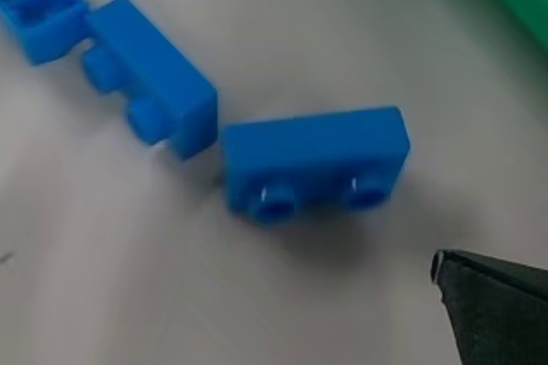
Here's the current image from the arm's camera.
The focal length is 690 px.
Q1. Along its longest axis, how long is the block at pixel (343, 160) in cm? Just the number.
A1. 3.1

Q2. With the gripper opened to 3.2 cm, will the block at pixel (343, 160) fit between the fingers?
A2. yes

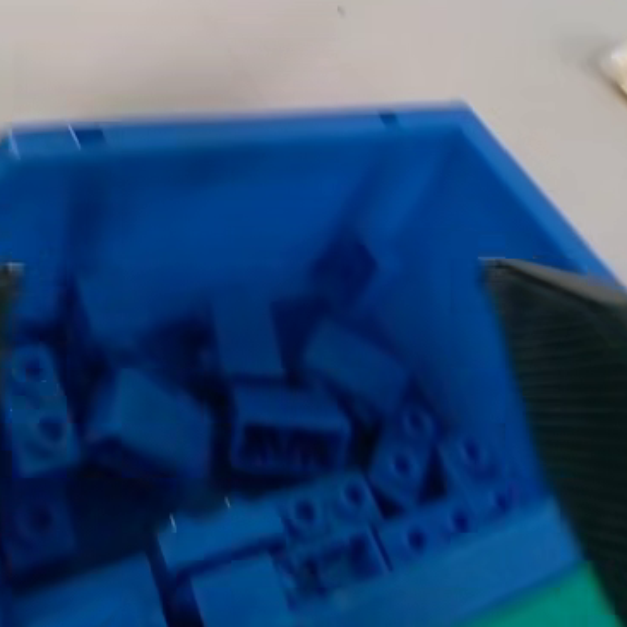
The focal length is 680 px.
Q3. Along its longest axis, how long is the blue brick at pixel (343, 360) in cm? Just the number.
A3. 3.3

